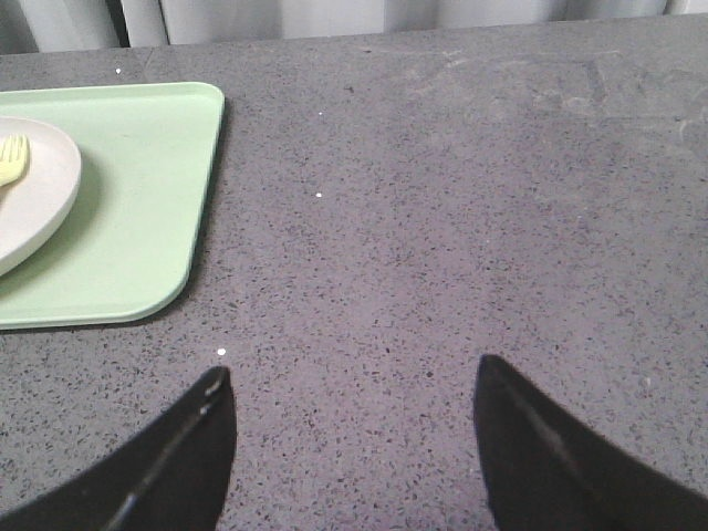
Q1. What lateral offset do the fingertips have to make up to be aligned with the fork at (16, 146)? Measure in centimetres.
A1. left 26.9 cm

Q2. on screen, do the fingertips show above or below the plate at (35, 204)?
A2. below

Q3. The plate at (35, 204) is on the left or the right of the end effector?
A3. left

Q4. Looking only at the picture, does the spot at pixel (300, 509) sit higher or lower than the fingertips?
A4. lower

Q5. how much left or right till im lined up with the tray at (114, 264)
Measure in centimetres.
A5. left 15.8 cm

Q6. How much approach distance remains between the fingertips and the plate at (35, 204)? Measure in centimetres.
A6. 28.3 cm

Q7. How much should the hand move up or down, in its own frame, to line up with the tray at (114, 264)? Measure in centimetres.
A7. down 6.1 cm

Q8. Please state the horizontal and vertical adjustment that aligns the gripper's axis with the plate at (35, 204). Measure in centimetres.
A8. left 23.1 cm, down 3.5 cm

